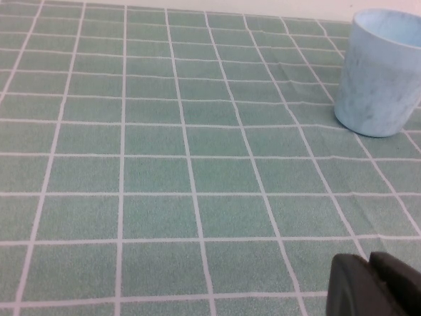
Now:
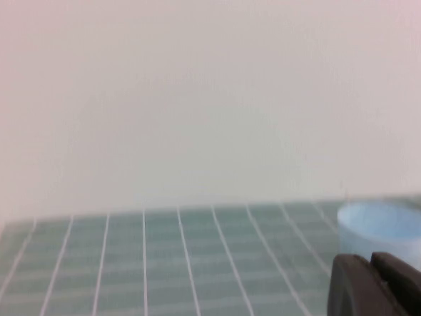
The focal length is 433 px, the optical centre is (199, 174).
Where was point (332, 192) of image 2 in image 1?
[341, 11]
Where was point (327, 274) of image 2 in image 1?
[322, 90]
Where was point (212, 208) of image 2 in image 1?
[205, 13]
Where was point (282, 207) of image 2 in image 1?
[283, 21]
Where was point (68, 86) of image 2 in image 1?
out of view
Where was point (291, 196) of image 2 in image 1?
[295, 10]
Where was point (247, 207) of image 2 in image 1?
[243, 16]
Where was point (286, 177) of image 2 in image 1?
out of view
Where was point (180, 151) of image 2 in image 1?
out of view
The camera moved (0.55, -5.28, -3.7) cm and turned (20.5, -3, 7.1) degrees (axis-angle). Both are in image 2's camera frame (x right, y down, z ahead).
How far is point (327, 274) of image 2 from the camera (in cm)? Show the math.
Match in image 1: (322, 90)
Lens distortion: small
Corrected for the turn = (322, 90) rotated by (-20.5, 3, -7.1) degrees = (344, 230)
Shift in y = 230 - 274 = -44 px
Pixels from centre = 230 - 174 = 56 px
Depth = (focal length * move down - pixels from centre * move ahead) / shift = (433 * (-5.28) - 56 * (-3.7)) / (-44) = (-2286.24 - (-207.2)) / (-44) = -2079.04 / (-44) = 47.3 cm
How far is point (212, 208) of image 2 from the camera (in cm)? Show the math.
Match in image 1: (205, 13)
Lens distortion: small
Corrected for the turn = (205, 13) rotated by (-20.5, 3, -7.1) degrees = (217, 173)
Shift in y = 173 - 208 = -35 px
Pixels from centre = 173 - 174 = -1 px
Depth = (focal length * move down - pixels from centre * move ahead) / shift = (433 * (-5.28) - (-1) * (-3.7)) / (-35) = (-2286.24 - 3.7) / (-35) = -2289.94 / (-35) = 65.4 cm
